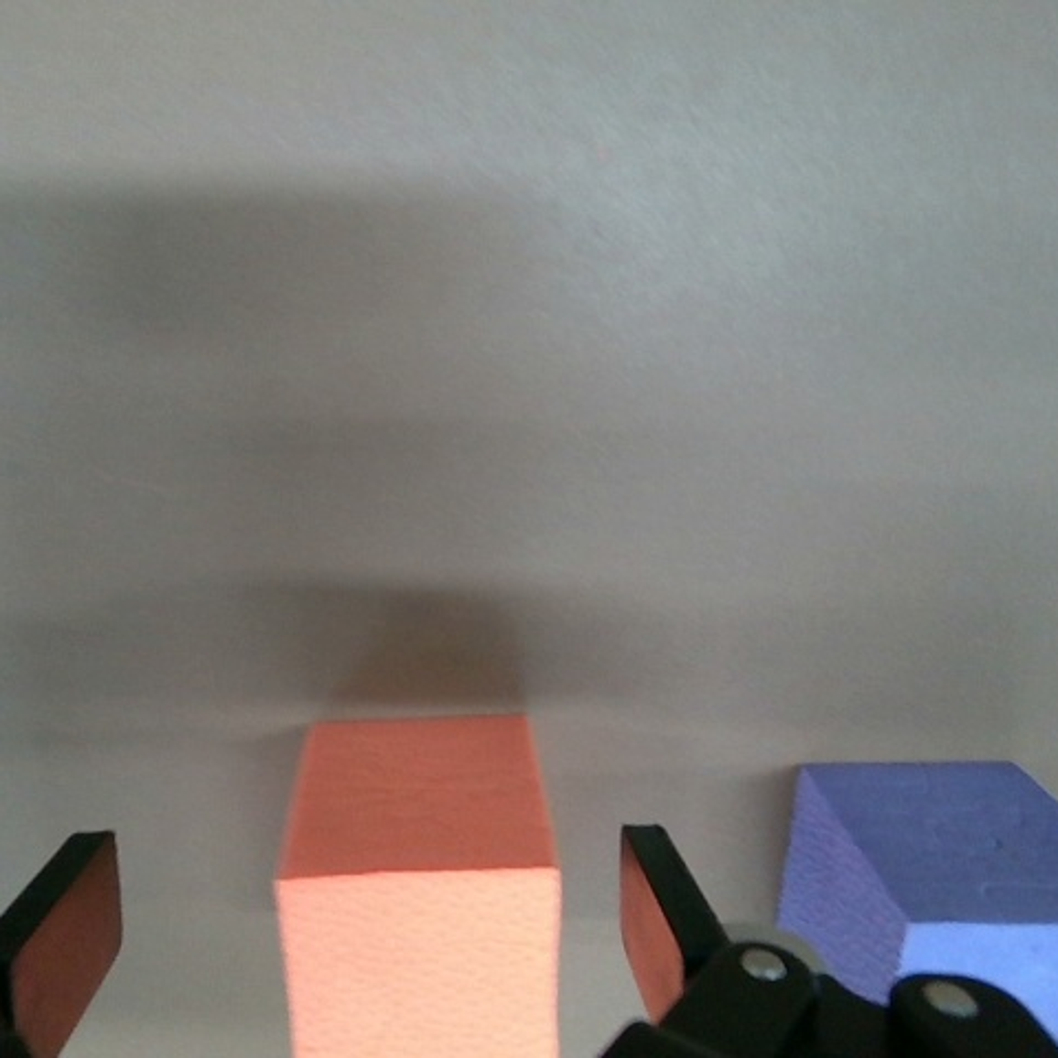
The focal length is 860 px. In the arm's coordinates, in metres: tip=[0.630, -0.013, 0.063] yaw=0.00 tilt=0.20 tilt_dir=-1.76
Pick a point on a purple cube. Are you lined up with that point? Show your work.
Purple cube: pixel (951, 871)
Where the gripper would land: (393, 674)
Gap right in the image ≈ 0.135 m
Gap up in the image ≈ -0.033 m
Image right, in the arm's axes = (cos(yaw), sin(yaw)) = (cos(0.00), sin(0.00)) = (1.000, 0.000)
Image up, in the arm's axes = (-sin(yaw), cos(yaw)) = (0.000, 1.000)
Move = gap right × image right + gap up × image up = 0.135 × (1.000, 0.000) + (-0.033) × (0.000, 1.000) = (0.135, -0.033) m
Goal = tip + move = (0.630, -0.013) + (0.135, -0.033) = (0.765, -0.046) m
Distance to move = √(0.135² + (-0.033)²) = 0.139 m
Lined up (within 0.02 m)? 0.139 ≥ 0.02, so no
